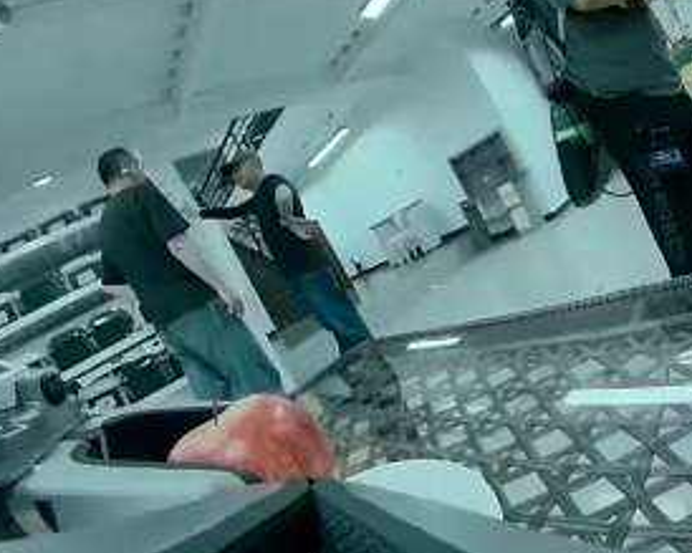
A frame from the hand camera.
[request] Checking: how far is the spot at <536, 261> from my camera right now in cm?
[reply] 331.2 centimetres
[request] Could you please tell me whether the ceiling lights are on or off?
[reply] The ceiling lights are on.
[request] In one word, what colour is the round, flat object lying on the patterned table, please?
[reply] White
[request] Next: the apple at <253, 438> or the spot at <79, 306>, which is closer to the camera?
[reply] the apple at <253, 438>
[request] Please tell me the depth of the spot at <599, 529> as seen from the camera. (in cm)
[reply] 14.4 centimetres
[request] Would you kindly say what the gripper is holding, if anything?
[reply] Nothing, as far as visible
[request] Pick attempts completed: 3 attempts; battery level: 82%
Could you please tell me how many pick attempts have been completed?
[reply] 3 attempts have been completed.
